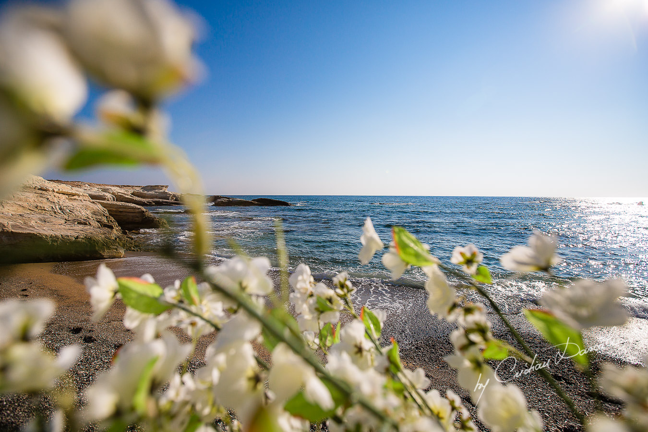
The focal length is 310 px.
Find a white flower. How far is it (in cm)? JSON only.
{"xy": [131, 375], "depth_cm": 19.1}
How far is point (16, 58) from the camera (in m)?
0.124
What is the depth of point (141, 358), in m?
0.195
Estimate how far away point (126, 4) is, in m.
0.130
